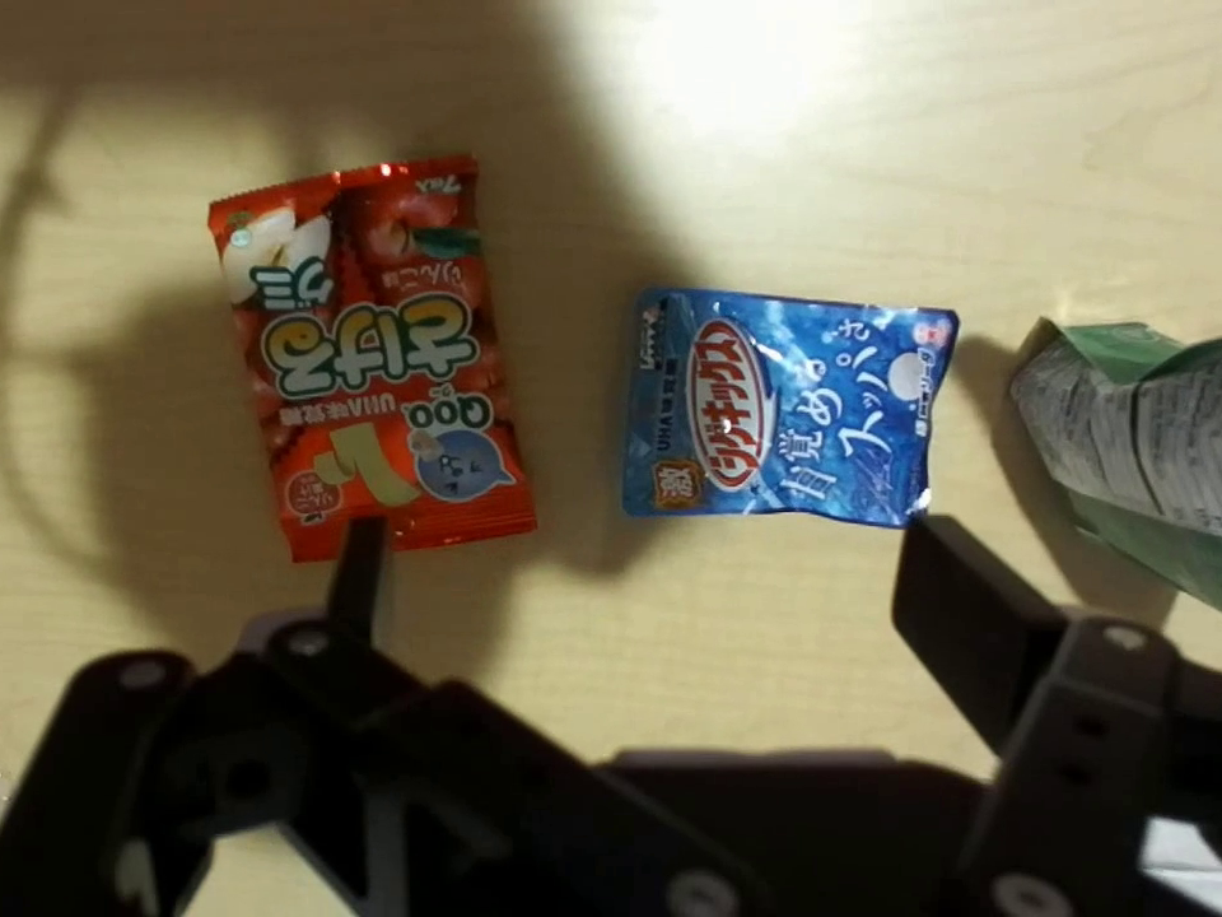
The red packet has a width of 94 mm.
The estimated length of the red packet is 145 mm.
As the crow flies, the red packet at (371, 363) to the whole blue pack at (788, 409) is 158 mm.
